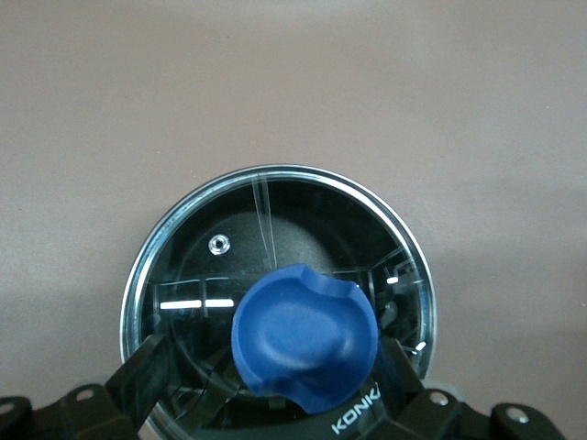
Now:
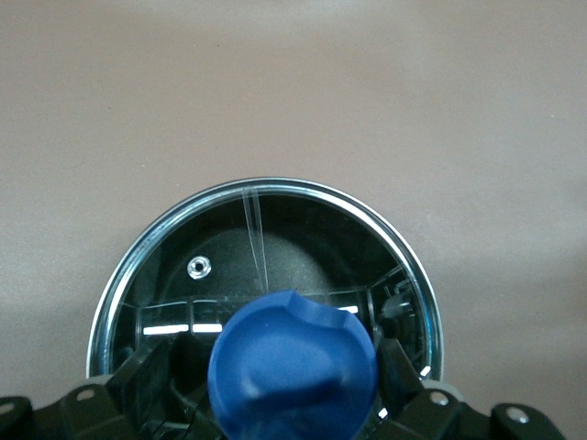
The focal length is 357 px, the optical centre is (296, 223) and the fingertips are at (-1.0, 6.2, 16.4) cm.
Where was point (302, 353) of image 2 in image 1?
[312, 320]
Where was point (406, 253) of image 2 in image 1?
[406, 236]
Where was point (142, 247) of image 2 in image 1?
[167, 227]
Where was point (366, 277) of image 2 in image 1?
[367, 258]
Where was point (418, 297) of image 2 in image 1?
[416, 277]
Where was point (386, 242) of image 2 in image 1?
[387, 225]
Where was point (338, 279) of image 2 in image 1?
[341, 260]
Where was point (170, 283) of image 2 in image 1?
[184, 263]
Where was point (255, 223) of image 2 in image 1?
[264, 207]
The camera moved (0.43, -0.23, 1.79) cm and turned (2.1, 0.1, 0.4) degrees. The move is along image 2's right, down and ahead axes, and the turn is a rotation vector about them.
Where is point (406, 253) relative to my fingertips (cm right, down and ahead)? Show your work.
In image 1: (406, 236)
Lens distortion: small
Corrected for the turn = (406, 236) rotated by (-2.1, -0.1, -0.4) degrees = (406, 248)
Disparity in y = 248 − 253 = -5 px, too small to triangulate
Depth by eye ≈ 19.2 cm
Right of the camera = (x − centre x) × depth / focal length = (406 − 296) × 19.2 / 357 = 5.9 cm
Down from the camera = (y − centre y) × depth / focal length = (253 − 223) × 19.2 / 357 = 1.6 cm
From the fingertips = (right, down, depth) − fingertips = (5.9, 1.6, 19.2) − (-1.0, 6.2, 16.4) = (6.9, -4.6, 2.8) cm
Would closing now pinch that exact spot? no
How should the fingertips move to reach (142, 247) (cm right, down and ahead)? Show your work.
In image 1: (167, 227)
Lens distortion: small
Corrected for the turn = (167, 227) rotated by (-2.1, -0.1, -0.4) degrees = (166, 241)
Disparity in x = 166 − 142 = 24 px
Pixels from centre = 166 − 296 = -130 px
Depth = (focal length × move right − pixels from centre × move ahead) / disparity = (357 × 0.43 − (-130) × 1.79) / 24 = (153.51 − (-232.7)) / 24 = 386.21 / 24 = 16.1 cm
Right of the camera = (x − centre x) × depth / focal length = (142 − 296) × 16.1 / 357 = -6.9 cm
Down from the camera = (y − centre y) × depth / focal length = (247 − 223) × 16.1 / 357 = 1.1 cm
From the fingertips = (right, down, depth) − fingertips = (-6.9, 1.1, 16.1) − (-1.0, 6.2, 16.4) = (-5.9, -5.1, -0.3) cm
Would closing now pinch that exact spot? no
